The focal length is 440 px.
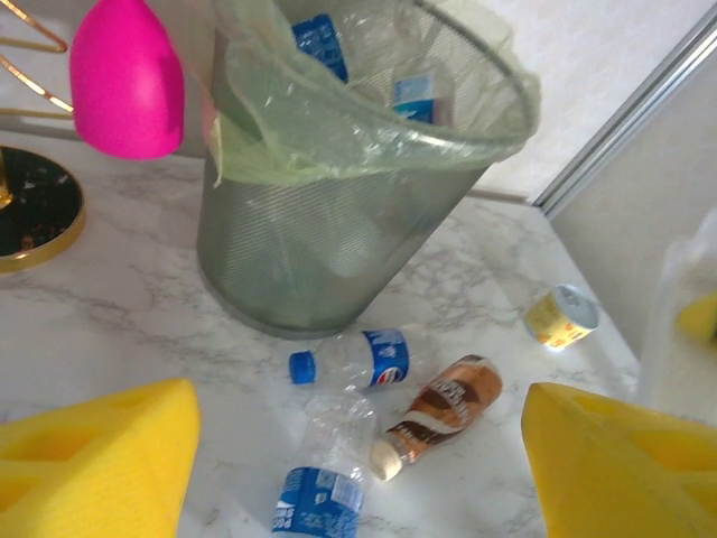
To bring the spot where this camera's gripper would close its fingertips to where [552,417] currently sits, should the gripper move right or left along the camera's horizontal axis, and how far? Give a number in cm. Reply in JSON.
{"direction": "right", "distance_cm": 3.6}

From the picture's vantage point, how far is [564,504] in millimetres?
77

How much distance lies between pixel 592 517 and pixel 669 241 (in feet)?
2.603

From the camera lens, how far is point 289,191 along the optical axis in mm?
309

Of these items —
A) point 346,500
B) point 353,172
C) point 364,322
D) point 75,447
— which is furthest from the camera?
point 364,322

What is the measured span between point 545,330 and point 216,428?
1.454 feet

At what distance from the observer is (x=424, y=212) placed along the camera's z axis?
332 millimetres

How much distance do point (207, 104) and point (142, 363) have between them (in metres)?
0.235

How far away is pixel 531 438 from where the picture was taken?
0.091m

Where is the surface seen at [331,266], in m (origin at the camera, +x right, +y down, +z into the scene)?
(-0.021, -0.001, 0.362)

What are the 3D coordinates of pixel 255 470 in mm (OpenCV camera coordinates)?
(-86, 173, 371)

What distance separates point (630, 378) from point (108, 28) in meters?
0.746

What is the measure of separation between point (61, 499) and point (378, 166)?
0.228m

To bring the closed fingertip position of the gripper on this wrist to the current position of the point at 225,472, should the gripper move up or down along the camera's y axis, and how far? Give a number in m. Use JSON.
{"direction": "down", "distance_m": 0.141}

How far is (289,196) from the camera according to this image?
1.026 ft

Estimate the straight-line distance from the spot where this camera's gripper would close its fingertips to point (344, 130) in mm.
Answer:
181

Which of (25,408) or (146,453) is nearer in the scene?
(146,453)

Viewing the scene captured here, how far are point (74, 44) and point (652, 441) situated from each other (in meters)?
0.387

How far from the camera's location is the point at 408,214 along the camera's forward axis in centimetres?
32.4

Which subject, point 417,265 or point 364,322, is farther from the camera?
point 417,265

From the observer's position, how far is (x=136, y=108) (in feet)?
1.040

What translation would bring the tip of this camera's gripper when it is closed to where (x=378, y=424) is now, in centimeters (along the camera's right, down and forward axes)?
(2.0, 12.9, 34.7)

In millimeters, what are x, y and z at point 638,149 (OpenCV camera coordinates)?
(488, -204, 754)

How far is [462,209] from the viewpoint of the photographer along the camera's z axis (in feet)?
2.463

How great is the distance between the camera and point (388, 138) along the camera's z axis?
247 mm

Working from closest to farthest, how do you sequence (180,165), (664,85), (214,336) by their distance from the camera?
1. (214,336)
2. (180,165)
3. (664,85)

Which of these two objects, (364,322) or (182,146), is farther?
(182,146)
